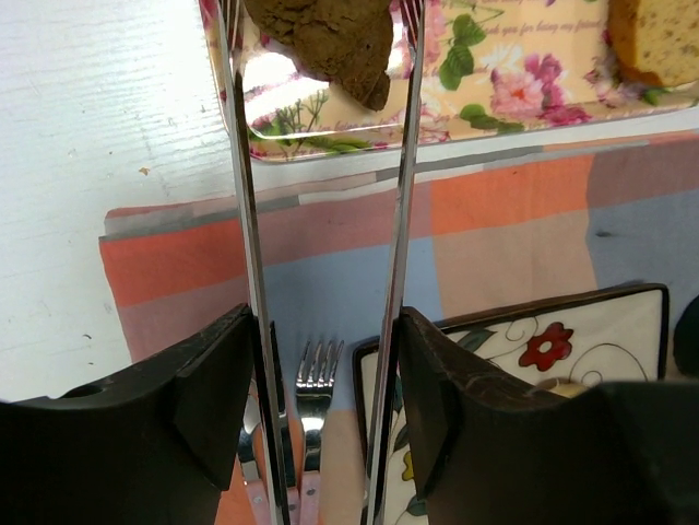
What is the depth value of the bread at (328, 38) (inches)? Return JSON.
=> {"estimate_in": 7}
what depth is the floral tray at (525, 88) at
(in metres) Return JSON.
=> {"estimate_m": 0.24}
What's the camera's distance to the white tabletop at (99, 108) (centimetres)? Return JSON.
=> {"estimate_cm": 21}
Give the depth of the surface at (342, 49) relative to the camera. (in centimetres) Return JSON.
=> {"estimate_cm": 19}
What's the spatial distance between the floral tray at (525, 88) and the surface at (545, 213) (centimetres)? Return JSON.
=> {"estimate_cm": 7}
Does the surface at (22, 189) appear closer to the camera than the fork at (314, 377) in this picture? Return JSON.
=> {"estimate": true}
